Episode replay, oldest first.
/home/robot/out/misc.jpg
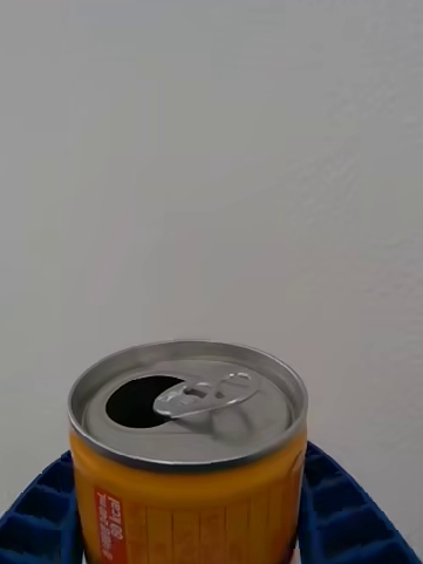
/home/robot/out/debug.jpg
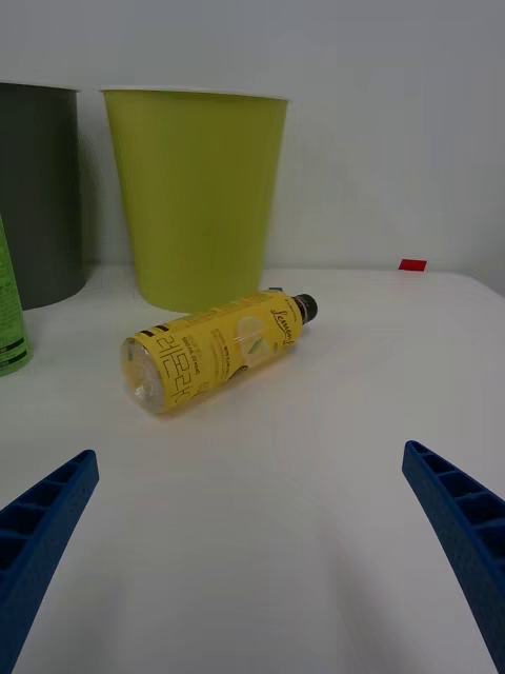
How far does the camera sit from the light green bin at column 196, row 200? Approximately 0.417 metres
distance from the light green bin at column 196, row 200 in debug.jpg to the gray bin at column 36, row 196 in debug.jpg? Approximately 0.171 metres
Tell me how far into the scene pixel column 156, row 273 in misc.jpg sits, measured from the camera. Approximately 0.245 metres
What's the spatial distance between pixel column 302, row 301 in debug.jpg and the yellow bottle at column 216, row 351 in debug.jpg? Approximately 0.134 metres
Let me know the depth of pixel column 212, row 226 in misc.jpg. Approximately 0.226 metres
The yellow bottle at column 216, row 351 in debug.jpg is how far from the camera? Approximately 0.322 metres
